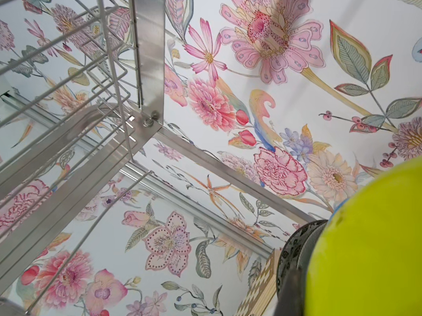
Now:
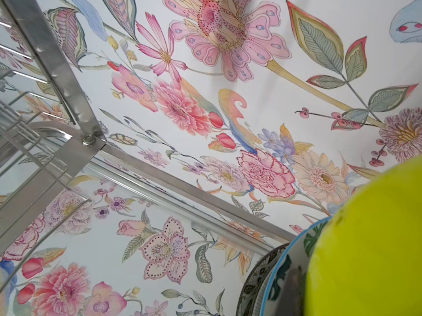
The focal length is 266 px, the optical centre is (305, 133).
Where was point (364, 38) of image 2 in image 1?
[390, 56]
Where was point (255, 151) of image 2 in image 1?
[273, 149]
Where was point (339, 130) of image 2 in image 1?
[357, 133]
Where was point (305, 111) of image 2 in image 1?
[328, 114]
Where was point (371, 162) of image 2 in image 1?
[382, 163]
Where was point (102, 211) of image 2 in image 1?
[108, 201]
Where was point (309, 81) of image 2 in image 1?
[337, 88]
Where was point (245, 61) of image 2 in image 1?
[282, 66]
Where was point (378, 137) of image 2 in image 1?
[390, 140]
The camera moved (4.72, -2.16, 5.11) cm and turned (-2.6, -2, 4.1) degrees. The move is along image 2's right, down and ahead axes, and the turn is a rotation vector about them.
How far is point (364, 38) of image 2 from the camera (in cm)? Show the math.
Same point in image 1: (390, 56)
Lens distortion: small, but non-square pixels can throw off triangulation
Estimated depth ≈ 24.8 cm
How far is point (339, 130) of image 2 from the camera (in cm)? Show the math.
Same point in image 1: (357, 133)
Lens distortion: small
Without the rotation = (357, 133) rotated by (2.6, 2, -4.1) degrees = (366, 117)
Parallax in x = 366 - 339 = 27 px
Pixels from centre = 366 - 305 = 61 px
Depth = (focal length × move right - pixels from centre × move ahead) / parallax = (266 × 4.72 - 61 × 5.11) / 27 = (1255.52 - 311.71) / 27 = 943.81 / 27 = 35.0 cm
